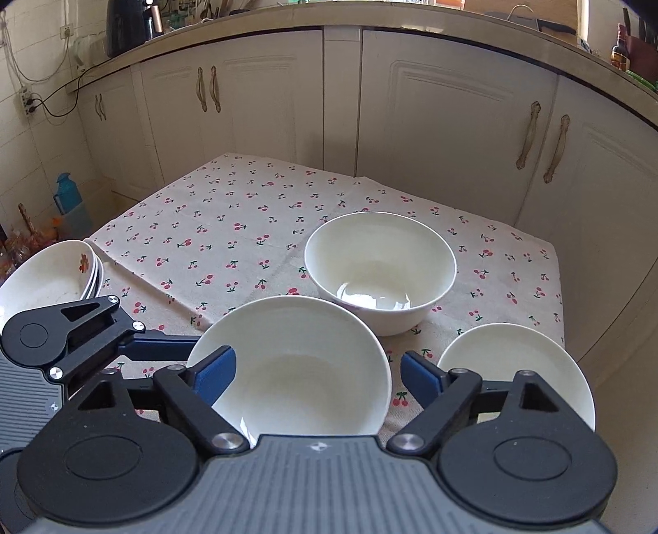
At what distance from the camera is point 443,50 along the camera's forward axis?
0.390 metres

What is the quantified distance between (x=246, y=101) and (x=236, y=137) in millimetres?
119

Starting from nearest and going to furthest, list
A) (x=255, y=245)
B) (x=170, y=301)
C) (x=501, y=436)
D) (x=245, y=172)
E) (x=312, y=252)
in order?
(x=501, y=436)
(x=312, y=252)
(x=170, y=301)
(x=255, y=245)
(x=245, y=172)

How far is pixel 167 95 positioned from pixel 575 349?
1.429m

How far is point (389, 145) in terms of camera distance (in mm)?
575

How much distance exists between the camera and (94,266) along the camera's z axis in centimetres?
22.6

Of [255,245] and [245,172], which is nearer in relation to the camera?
[255,245]

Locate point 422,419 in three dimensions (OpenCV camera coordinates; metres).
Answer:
(0.025, 0.033, 0.065)

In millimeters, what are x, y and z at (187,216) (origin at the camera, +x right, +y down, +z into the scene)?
(-165, -82, 356)

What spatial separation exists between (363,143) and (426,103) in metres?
0.168

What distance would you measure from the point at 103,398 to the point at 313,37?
2.236ft

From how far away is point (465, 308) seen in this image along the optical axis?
240mm

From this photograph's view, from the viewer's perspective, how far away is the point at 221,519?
0.036 metres

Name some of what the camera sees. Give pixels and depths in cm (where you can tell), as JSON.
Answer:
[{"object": "larger white bowl", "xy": [381, 271], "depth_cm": 26.6}, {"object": "small white dish", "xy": [514, 370]}]

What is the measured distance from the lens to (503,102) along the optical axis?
1.302ft

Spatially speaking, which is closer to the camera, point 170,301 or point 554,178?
point 170,301

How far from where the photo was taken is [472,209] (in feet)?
1.860

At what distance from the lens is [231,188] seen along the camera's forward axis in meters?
0.400
